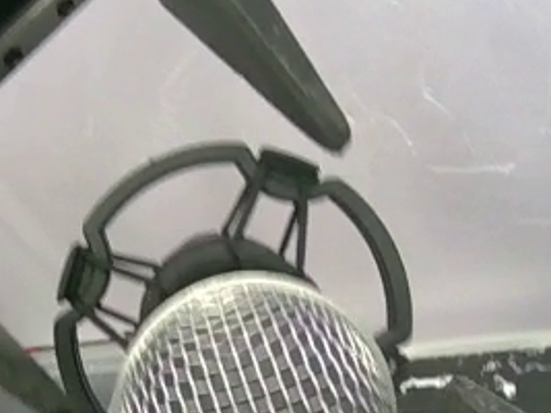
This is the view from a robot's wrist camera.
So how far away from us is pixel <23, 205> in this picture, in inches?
about 27.8 inches

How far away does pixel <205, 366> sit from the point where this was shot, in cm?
about 14.0 centimetres

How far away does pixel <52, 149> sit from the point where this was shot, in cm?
about 65.8 centimetres

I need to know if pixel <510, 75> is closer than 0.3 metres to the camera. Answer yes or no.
no

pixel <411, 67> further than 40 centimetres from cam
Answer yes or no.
yes

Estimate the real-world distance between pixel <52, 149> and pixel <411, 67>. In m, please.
about 0.292 metres

